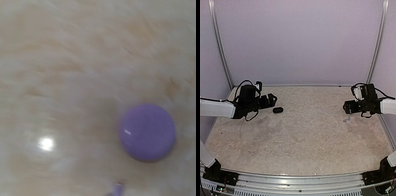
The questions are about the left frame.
Quick check: the round lavender case seen at (147,132) wider than 3 cm?
1: Yes
2: No
1: Yes
Length of the straight line joining the small lavender earbud seen at (115,194) and the round lavender case seen at (147,132)?
1: 9.1 cm
2: 6.0 cm
2: 6.0 cm
